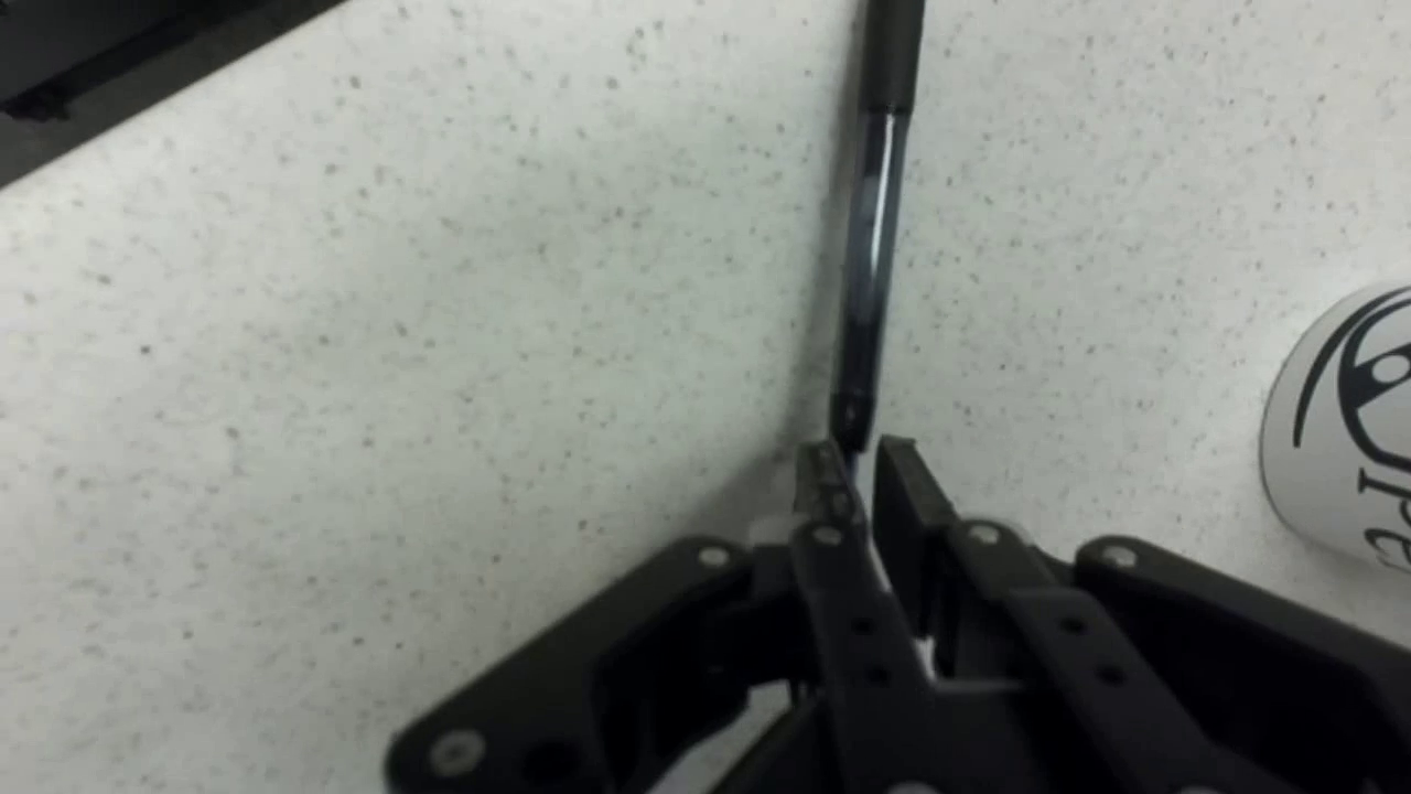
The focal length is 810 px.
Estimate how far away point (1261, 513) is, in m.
0.242
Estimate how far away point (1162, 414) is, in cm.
22.3
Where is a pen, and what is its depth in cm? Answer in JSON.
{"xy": [884, 161], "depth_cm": 17.1}
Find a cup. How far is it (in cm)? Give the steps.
Position in the image: (1335, 442)
Edge pixels: (1335, 306), (1335, 548)
Size in pixels = 548 − 306 = 242 px
True size ≈ 6.8 cm
Depth = focal length × true size / size in pixels = 810 × 6.8 / 242 = 22.8 cm
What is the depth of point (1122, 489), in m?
0.225
